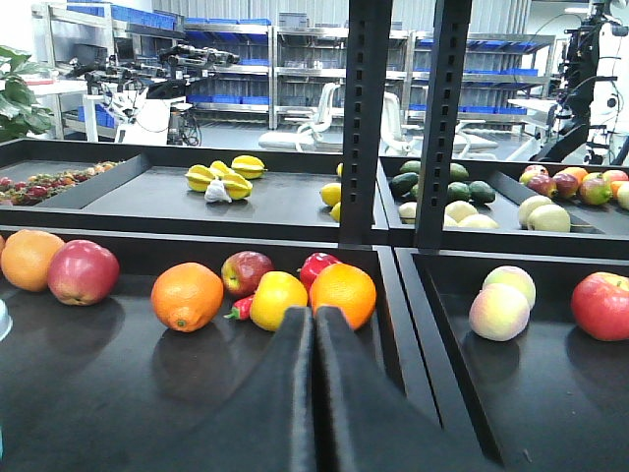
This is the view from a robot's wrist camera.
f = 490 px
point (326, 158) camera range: 153.7 cm.
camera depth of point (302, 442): 6.5 cm.
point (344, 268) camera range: 67.4 cm.
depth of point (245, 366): 60.0 cm.
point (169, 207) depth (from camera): 118.6 cm.
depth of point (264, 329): 67.8 cm.
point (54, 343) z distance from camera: 63.3 cm.
